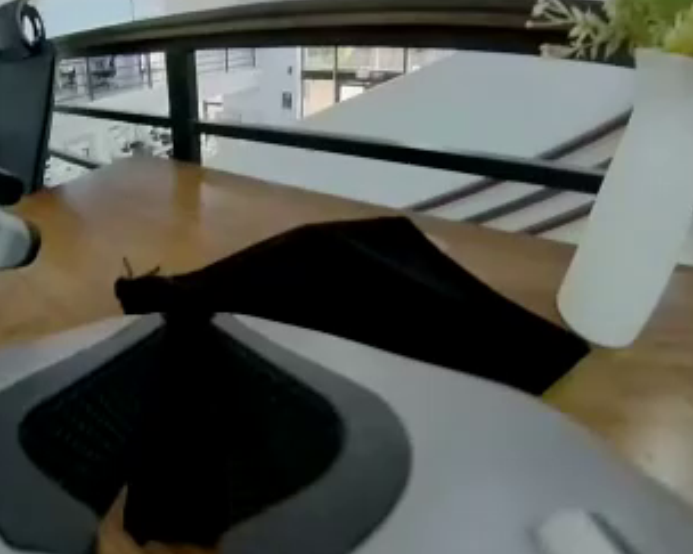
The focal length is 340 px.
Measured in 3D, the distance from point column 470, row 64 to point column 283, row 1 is 165.8 cm.
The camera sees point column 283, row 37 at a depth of 48.0 cm.
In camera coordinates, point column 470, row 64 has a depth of 174.7 cm.
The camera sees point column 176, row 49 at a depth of 53.3 cm.
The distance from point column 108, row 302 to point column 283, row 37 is 48.8 cm.
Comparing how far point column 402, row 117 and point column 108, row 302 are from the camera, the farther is point column 402, row 117.
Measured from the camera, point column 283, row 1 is 44.6 cm away.
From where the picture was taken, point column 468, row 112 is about 183.2 cm away.
